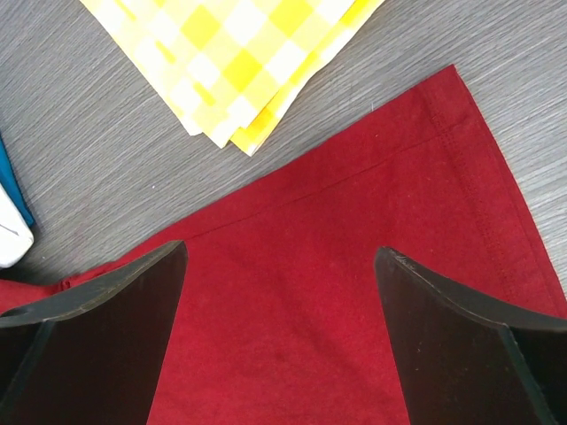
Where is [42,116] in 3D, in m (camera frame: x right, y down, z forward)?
(-0.231, -0.091, 0.327)

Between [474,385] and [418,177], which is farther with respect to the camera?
[418,177]

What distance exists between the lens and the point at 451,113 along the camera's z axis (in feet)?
0.75

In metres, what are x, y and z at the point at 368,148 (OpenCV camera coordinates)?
(0.059, -0.045, 0.246)

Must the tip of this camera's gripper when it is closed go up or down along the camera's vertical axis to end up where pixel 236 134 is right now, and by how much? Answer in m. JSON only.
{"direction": "up", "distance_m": 0.078}

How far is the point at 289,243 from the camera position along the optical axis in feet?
0.89

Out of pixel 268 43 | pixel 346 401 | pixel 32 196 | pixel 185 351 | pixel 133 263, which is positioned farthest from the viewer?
pixel 32 196

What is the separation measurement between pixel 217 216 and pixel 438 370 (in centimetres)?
22.2

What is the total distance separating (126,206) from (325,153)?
0.610ft

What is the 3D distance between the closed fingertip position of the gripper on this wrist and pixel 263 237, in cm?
12.8

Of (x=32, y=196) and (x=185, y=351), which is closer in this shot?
(x=185, y=351)

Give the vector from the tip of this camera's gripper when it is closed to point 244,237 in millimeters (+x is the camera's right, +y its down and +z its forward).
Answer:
(-30, 3, 131)

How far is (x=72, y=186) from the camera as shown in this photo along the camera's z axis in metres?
0.33

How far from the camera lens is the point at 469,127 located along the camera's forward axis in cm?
22.6

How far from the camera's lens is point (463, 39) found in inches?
8.83

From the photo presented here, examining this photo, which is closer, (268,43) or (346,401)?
(268,43)

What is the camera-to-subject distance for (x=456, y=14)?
224 mm

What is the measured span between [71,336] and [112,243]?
0.28m

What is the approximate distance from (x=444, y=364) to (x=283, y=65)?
21.9 cm

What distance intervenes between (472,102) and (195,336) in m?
0.28

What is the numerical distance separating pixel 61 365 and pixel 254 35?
0.24m

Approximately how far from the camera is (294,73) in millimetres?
245

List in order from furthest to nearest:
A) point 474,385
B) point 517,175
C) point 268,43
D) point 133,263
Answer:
1. point 268,43
2. point 517,175
3. point 133,263
4. point 474,385

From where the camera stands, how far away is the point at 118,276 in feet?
0.33

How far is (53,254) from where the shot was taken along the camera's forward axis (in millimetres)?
342

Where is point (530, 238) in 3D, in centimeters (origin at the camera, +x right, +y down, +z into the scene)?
(16.1, 1.7, 22.5)

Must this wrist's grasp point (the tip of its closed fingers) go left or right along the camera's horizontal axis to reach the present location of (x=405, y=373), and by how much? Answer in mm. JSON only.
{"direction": "right", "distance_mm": 42}
